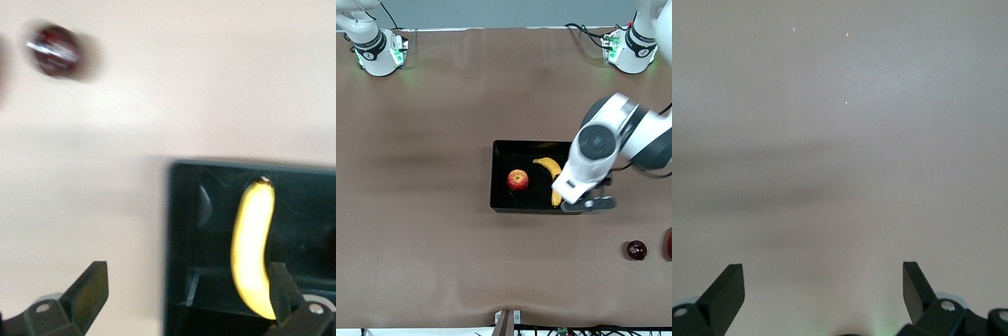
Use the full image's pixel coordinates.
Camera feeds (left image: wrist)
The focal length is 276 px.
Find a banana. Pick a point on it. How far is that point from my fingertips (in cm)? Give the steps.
Where the fingertips would meet: pixel (188, 277), depth ~ 16.4 cm
Banana: pixel (254, 245), depth ~ 32.7 cm
Forward = object depth - fingertip depth = 32.7 - 16.4 = 16.3 cm
Right of the fingertips ~ 6.8 cm
Down from the fingertips ~ 2.3 cm
Distance = sqrt(forward**2 + right**2 + down**2) = sqrt(16.3**2 + 6.8**2 + 2.3**2) = 17.8 cm
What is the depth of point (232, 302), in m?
0.397
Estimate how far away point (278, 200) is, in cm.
35.9
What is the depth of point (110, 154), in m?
0.383
